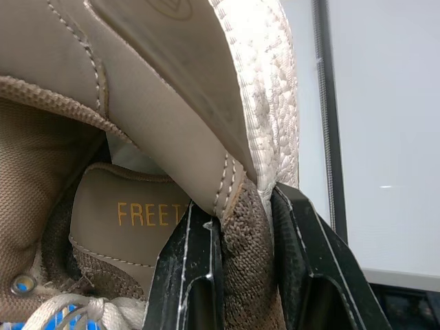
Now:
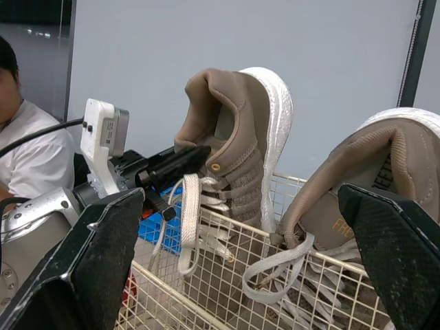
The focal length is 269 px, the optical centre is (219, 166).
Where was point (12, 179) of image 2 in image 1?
out of view
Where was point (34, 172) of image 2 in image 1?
out of view
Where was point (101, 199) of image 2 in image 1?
on the gripper
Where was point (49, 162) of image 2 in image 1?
out of view
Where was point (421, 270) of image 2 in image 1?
on the gripper
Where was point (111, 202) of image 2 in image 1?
on the gripper
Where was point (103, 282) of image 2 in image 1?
on the gripper
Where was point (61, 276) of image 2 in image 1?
on the gripper
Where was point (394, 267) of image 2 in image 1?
on the gripper
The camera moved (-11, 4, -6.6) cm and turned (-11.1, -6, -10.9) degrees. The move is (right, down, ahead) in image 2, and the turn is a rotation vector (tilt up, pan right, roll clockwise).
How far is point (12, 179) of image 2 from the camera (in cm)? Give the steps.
Match in image 1: out of view, so can't triangulate
Estimated depth ~ 79.7 cm
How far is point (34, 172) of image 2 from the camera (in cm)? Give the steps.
Match in image 1: out of view, so can't triangulate
Estimated depth ~ 79.7 cm
